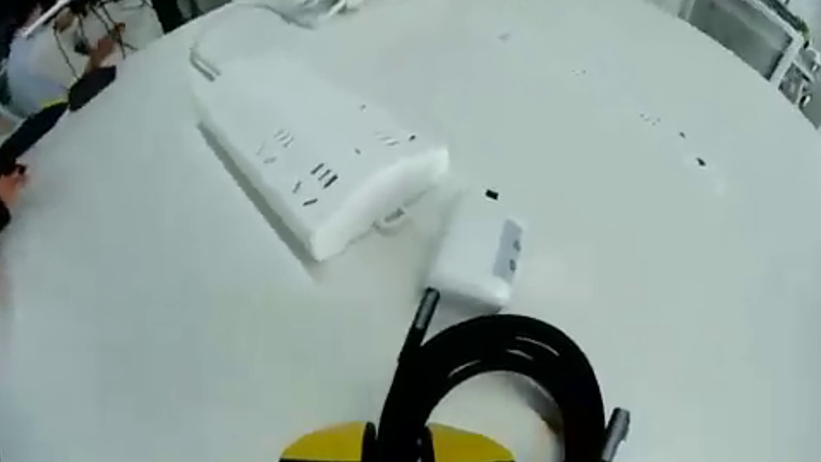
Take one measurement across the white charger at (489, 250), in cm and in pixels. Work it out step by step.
Physical size: about 3.2 cm
Edges: (444, 235), (518, 261)
Size in pixels = sqrt((518 - 444)^2 + (261 - 235)^2) = 78 px
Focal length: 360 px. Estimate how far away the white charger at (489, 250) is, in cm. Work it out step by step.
Depth = focal length * physical size / size in pixels = 360 * 3.2 / 78 = 14.8 cm
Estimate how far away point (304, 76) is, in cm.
22.8
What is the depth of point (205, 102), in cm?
23.5
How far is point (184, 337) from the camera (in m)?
0.167
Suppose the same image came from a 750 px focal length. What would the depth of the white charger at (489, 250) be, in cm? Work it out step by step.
Depth = focal length * physical size / size in pixels = 750 * 3.2 / 78 = 30.8 cm
